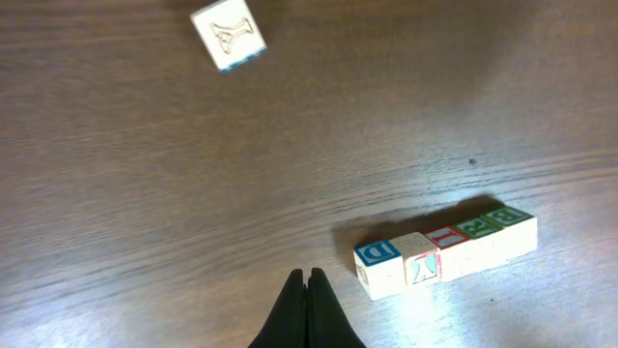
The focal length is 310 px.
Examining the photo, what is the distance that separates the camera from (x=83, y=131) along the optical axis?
0.195m

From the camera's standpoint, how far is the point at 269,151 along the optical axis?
0.737 ft

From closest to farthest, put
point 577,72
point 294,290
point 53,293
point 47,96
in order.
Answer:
point 294,290, point 47,96, point 53,293, point 577,72

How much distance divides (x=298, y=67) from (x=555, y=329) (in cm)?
39.4

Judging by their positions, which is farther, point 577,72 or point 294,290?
point 577,72

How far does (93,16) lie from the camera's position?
7.16 inches

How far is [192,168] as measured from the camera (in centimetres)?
21.5

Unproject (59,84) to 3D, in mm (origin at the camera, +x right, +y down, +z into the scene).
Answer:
(-150, -54, 186)

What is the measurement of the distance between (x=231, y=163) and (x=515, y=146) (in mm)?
241

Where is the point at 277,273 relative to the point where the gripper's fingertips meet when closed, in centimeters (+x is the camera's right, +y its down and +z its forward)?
(-2.5, 4.5, 15.4)

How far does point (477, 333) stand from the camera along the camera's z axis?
0.318m

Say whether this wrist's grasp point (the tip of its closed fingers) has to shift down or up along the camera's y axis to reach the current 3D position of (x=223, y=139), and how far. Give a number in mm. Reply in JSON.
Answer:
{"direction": "up", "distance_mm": 58}

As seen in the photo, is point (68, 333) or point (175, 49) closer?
point (175, 49)

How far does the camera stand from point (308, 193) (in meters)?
0.239

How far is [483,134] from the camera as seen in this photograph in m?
0.262

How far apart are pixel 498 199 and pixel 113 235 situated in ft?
1.031

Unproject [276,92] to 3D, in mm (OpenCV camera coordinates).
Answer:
(-23, -57, 216)

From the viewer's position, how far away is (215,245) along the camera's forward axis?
0.762 feet

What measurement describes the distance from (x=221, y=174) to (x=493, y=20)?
237 millimetres

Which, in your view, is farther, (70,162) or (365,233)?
(365,233)

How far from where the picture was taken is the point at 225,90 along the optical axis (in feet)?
0.682

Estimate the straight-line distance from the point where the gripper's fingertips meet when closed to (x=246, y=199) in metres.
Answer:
0.142

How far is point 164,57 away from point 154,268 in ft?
0.479

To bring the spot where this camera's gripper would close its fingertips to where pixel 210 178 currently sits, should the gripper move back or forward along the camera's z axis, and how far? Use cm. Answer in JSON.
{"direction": "forward", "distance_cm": 12.4}

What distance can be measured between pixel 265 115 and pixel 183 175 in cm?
6.9

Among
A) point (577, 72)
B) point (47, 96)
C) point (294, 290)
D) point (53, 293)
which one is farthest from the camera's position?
point (577, 72)

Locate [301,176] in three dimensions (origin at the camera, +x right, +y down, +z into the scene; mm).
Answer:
(-6, 1, 234)
